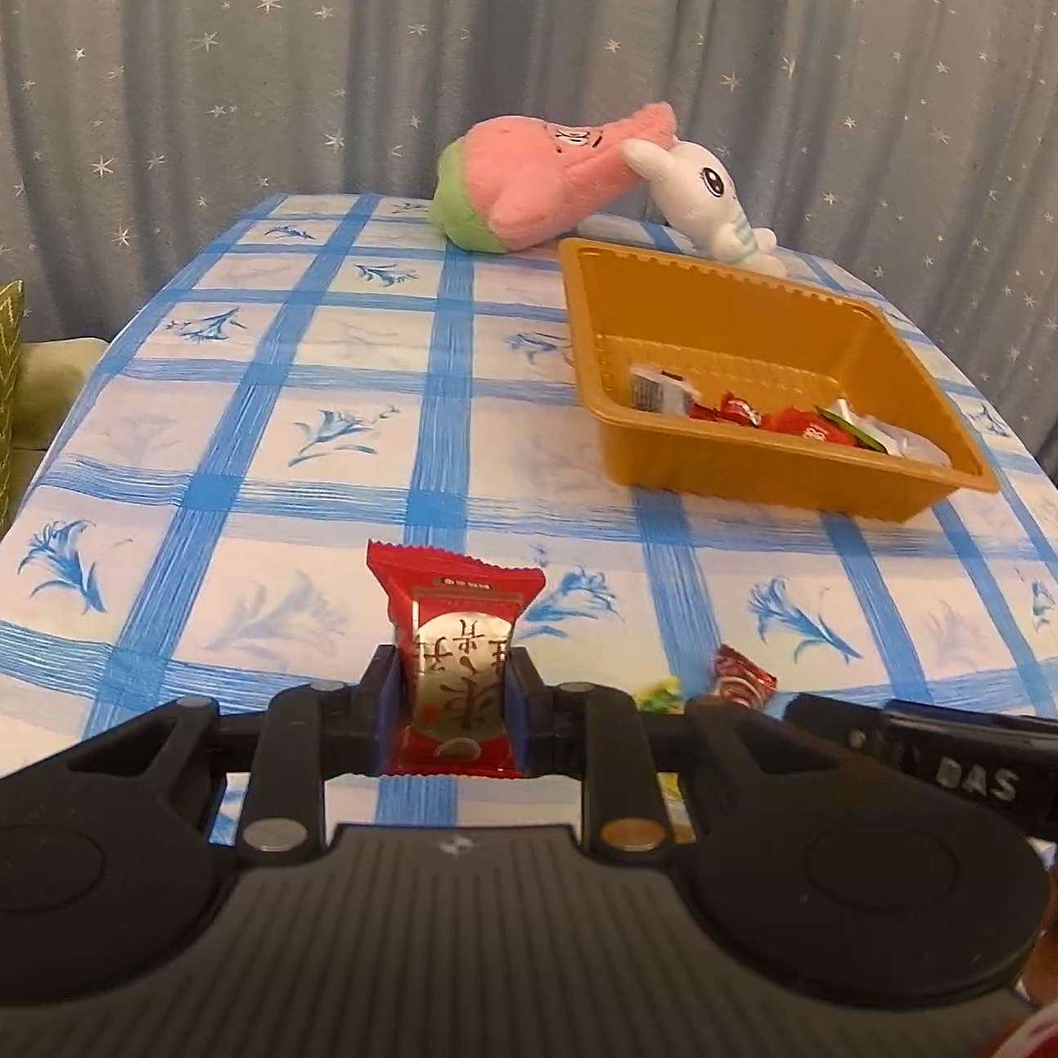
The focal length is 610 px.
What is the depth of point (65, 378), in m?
0.717
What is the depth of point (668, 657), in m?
0.242
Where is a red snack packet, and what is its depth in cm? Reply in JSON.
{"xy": [455, 608], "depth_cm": 14.9}
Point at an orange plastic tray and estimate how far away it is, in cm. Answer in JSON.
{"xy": [774, 342], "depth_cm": 41.0}
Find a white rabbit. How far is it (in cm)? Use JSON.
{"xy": [692, 186], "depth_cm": 44.7}
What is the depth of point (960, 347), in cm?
85.0
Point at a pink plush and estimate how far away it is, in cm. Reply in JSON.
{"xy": [533, 175], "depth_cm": 45.9}
